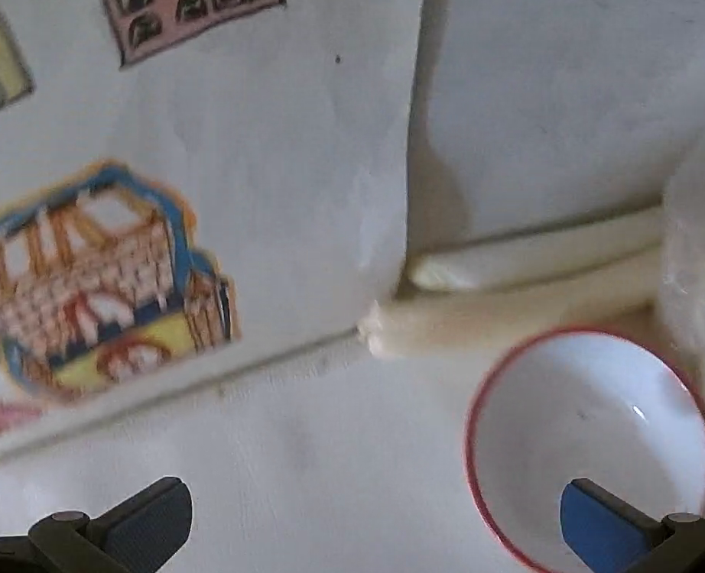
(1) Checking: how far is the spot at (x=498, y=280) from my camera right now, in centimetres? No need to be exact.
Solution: Depth: 21 centimetres.
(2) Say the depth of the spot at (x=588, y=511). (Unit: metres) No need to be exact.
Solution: Roughly 0.12 metres from the viewpoint.
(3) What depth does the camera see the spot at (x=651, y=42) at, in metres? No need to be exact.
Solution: Depth: 0.15 metres.
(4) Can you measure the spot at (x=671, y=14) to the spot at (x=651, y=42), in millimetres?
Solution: About 12 millimetres.
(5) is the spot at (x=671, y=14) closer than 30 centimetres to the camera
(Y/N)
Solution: Y
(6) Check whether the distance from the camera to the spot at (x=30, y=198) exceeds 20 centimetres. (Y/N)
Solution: N
